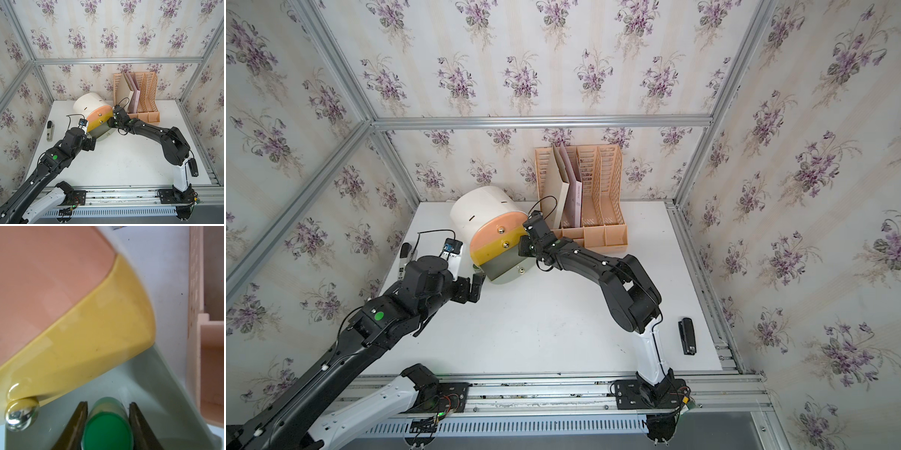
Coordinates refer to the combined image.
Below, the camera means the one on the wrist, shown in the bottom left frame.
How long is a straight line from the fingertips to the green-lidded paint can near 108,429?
approx. 25 millimeters
